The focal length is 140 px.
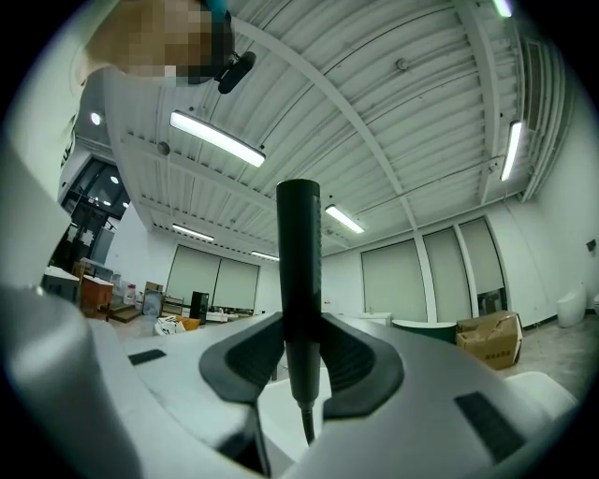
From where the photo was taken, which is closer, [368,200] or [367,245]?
[368,200]

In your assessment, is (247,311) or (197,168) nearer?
(197,168)

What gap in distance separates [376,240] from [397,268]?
0.90 meters

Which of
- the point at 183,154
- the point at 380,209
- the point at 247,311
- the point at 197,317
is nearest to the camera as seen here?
the point at 183,154

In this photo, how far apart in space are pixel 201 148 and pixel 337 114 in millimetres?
1863

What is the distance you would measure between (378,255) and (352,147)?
302.9cm

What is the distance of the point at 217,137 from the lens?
1177 mm

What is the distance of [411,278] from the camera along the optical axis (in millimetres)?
2827

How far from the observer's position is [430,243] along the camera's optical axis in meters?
2.68

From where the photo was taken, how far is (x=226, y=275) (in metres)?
4.99

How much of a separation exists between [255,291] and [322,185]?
16.498ft

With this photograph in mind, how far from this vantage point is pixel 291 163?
189.3 cm

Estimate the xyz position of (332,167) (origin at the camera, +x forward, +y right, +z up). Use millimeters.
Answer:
(1933, 455, 1103)

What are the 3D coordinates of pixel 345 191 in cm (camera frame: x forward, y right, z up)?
(236.8, 77.6, 90.3)

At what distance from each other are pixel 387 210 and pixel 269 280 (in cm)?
513.4

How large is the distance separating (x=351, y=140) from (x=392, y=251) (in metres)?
3.02

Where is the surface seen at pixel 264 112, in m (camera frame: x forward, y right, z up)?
(1.226, -0.421, 1.449)

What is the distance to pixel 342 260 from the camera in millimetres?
4497

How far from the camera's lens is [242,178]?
2.14 meters

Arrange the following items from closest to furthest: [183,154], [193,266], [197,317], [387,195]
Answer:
1. [183,154]
2. [387,195]
3. [197,317]
4. [193,266]

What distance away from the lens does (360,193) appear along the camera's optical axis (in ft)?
7.81

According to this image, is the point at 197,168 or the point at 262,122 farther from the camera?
the point at 197,168

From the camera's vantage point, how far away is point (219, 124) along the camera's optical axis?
1290 millimetres
